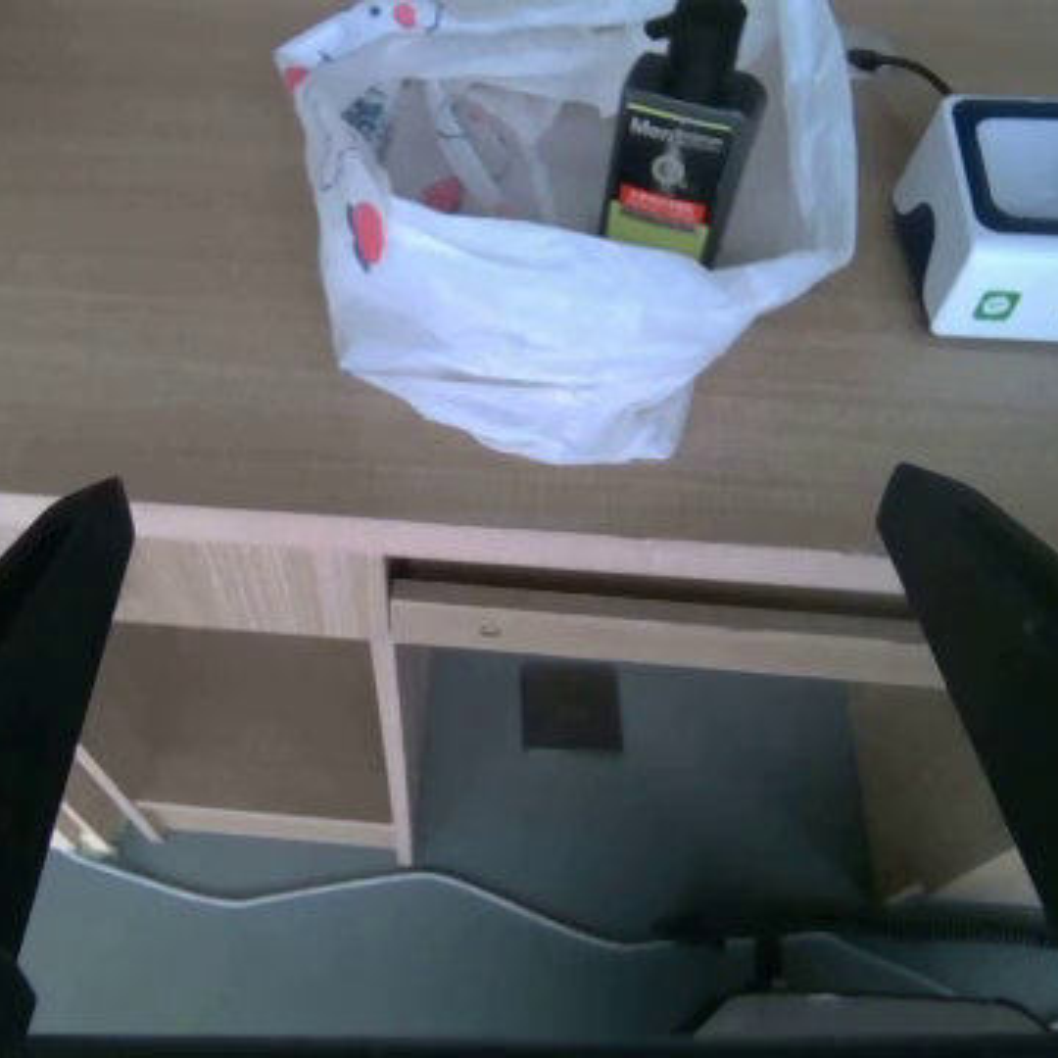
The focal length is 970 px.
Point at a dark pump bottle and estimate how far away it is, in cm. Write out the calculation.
Position in the image: (689, 98)
Opposite edges: (620, 103), (750, 141)
Apparent size = sqrt((750 - 620)**2 + (141 - 103)**2) = 135 px
Actual size ~ 6.0 cm
Depth = focal length * actual size / apparent size = 970 * 6.0 / 135 = 43.1 cm
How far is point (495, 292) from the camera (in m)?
0.380
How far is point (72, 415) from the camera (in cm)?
44.8
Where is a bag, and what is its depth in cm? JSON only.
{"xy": [539, 327], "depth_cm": 38.8}
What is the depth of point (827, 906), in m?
0.994
